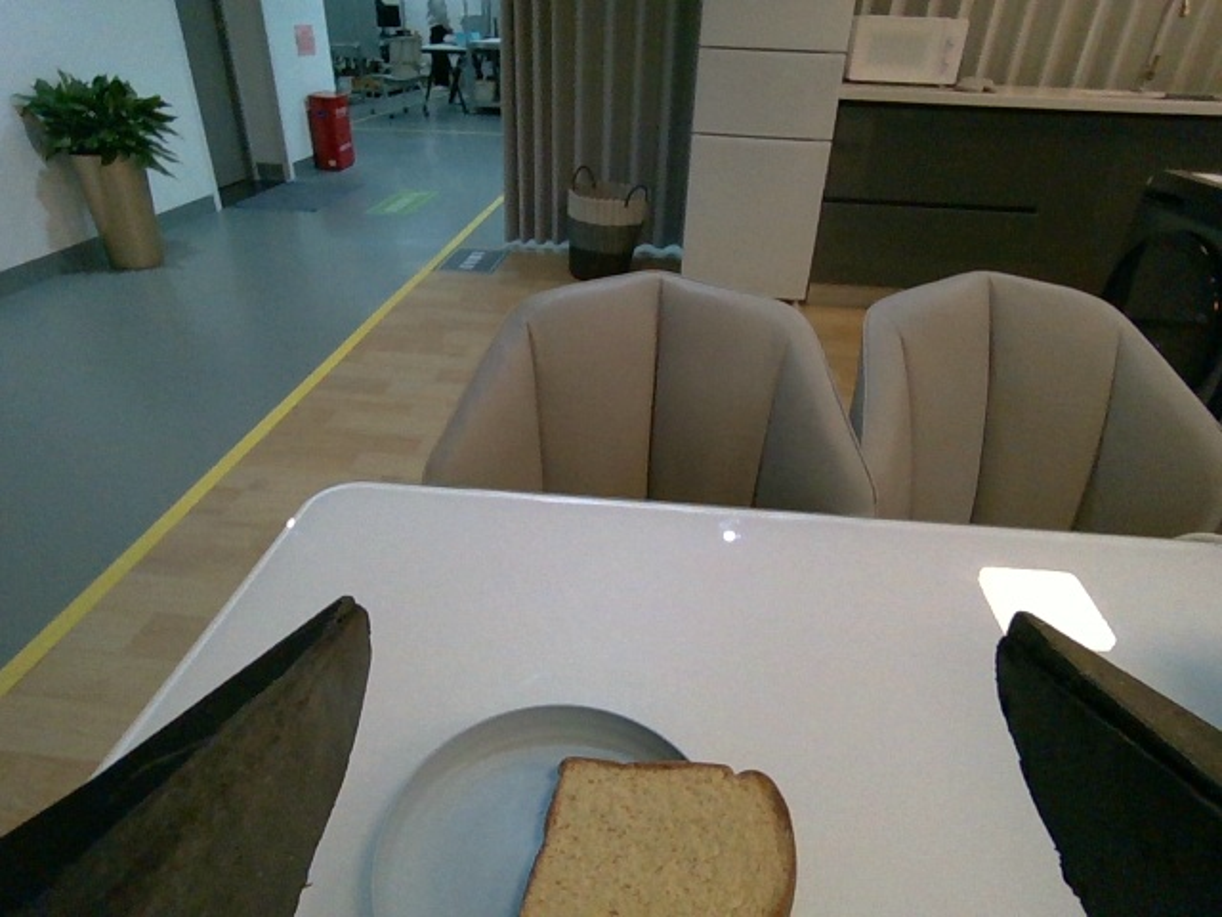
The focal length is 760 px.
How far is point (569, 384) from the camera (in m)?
0.848
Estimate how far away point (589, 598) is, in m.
0.651
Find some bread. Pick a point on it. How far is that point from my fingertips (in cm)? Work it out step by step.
Where the fingertips would meet: pixel (676, 629), depth ≈ 10.2 cm
Bread: pixel (673, 839), depth ≈ 41.1 cm
Forward = object depth − fingertip depth = 41.1 − 10.2 = 30.9 cm
Right of the fingertips ≈ 2.5 cm
Down from the fingertips ≈ 17.9 cm
Straight-line distance = √(forward² + right² + down²) = √(30.9² + 2.5² + 17.9²) = 35.8 cm
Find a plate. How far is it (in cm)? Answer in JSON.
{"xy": [461, 839], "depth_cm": 43.9}
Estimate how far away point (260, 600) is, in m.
0.640
